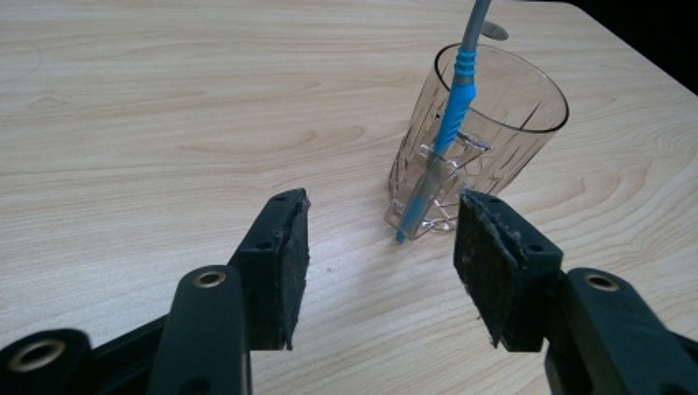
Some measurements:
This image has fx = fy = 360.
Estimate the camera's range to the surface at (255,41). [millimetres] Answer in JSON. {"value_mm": 339}
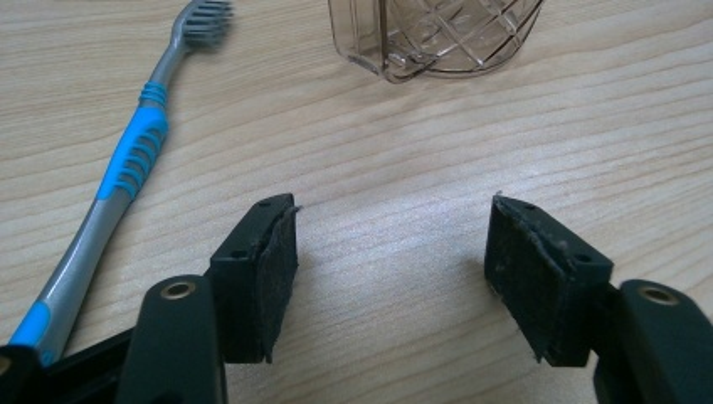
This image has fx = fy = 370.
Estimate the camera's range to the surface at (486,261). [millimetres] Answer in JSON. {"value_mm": 106}
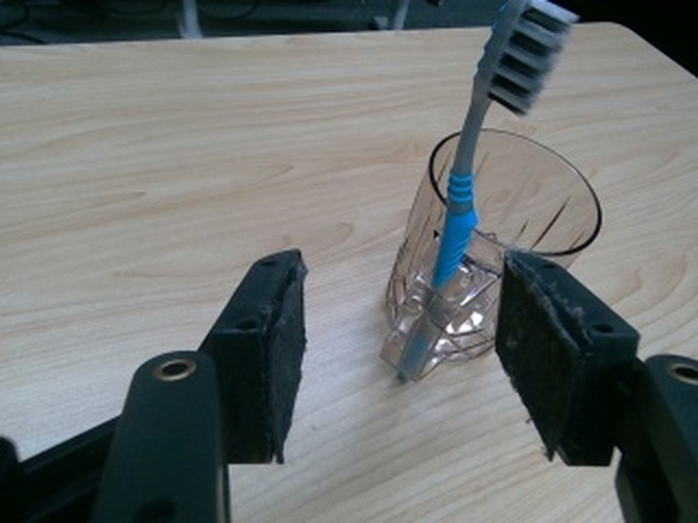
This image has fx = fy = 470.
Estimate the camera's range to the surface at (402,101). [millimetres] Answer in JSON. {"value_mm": 407}
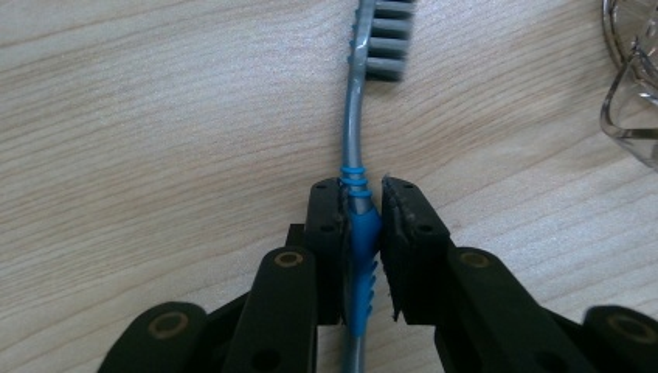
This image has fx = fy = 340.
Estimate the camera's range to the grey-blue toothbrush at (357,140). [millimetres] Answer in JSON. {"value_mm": 97}
